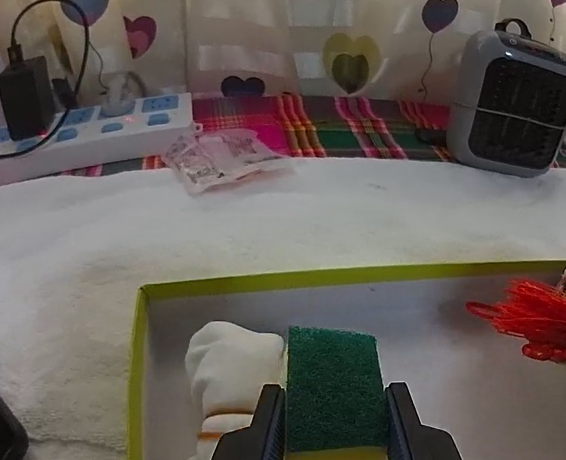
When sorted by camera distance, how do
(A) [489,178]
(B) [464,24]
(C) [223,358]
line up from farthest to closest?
(B) [464,24] > (A) [489,178] > (C) [223,358]

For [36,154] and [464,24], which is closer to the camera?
[36,154]

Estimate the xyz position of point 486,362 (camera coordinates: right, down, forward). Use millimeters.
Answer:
(102, 65, 183)

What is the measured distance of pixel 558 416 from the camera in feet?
0.519

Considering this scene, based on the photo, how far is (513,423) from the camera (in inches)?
6.18

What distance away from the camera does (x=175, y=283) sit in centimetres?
17.1

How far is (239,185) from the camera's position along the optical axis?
11.30 inches

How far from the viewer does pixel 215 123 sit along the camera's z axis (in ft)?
1.255

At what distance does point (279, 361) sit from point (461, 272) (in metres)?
0.106

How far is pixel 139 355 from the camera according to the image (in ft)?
0.496

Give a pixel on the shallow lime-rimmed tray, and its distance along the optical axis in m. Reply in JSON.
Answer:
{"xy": [135, 371], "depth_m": 0.144}

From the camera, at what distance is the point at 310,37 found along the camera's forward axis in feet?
1.302

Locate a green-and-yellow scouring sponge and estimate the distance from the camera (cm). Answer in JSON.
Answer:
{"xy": [335, 399], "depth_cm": 10.2}

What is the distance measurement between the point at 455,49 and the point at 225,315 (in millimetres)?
388

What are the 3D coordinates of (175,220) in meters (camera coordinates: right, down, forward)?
(-0.068, -0.007, 0.255)

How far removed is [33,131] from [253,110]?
21.4 cm

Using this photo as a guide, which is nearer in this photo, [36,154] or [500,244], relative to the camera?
[500,244]

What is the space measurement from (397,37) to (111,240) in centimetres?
34.1

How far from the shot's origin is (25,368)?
0.167 meters
